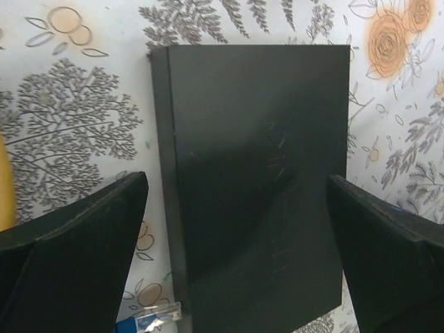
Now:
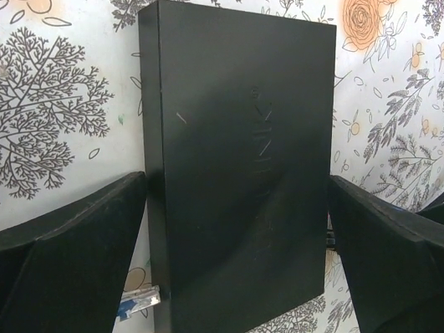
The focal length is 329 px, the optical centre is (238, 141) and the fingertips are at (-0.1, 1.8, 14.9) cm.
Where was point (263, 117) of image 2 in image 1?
[276, 145]
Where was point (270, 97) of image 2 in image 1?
[282, 124]
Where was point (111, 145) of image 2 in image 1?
[137, 167]
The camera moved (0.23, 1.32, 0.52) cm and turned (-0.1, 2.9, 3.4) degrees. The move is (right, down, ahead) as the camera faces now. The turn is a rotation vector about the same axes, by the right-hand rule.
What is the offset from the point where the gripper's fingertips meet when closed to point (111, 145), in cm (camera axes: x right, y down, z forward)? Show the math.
Match in image 1: (137, 167)
Lens distortion: small
Without the rotation = (137, 167) rotated by (0.1, -2.9, -3.4) degrees = (120, 173)
Shift in y = 173 - 145 = 28 px
Pixels from centre = 173 - 141 = 32 px
Depth = (focal length * move down - pixels from centre * move ahead) / shift = (329 * 1.32 - 32 * 0.52) / 28 = (434.28 - 16.64) / 28 = 417.64 / 28 = 14.9 cm
Right of the camera = (x - centre x) * depth / focal length = (111 - 238) * 14.9 / 329 = -5.8 cm
Down from the camera = (y - centre y) * depth / focal length = (145 - 141) * 14.9 / 329 = 0.2 cm
From the fingertips = (right, down, depth) - fingertips = (-5.8, 0.2, 14.9) - (-0.1, 1.8, 14.9) = (-5.7, -1.6, 0.0) cm
Is that point where the fingertips would close? no
